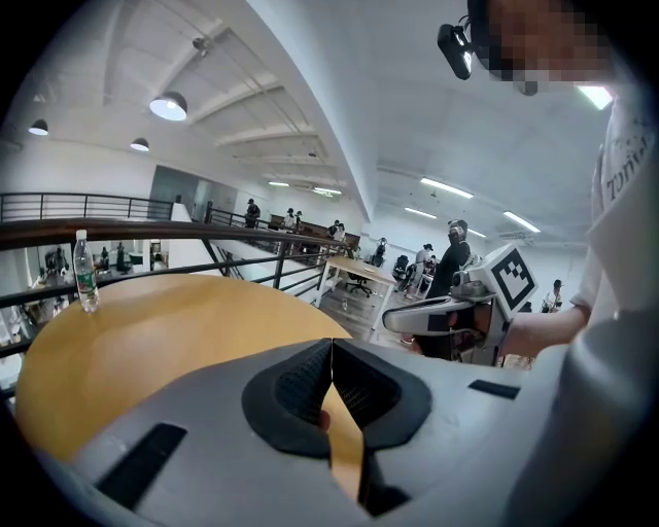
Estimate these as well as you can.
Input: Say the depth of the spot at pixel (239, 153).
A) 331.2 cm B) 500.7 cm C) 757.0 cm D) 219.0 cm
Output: B
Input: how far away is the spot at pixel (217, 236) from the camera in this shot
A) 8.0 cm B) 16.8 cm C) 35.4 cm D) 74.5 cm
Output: D
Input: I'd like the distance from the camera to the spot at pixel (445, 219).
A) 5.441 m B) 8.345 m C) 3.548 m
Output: A
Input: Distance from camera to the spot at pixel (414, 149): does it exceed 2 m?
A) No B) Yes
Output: B
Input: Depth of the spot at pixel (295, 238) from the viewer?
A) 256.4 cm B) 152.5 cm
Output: B
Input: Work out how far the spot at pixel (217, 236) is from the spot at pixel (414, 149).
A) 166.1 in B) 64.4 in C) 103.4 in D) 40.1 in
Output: A
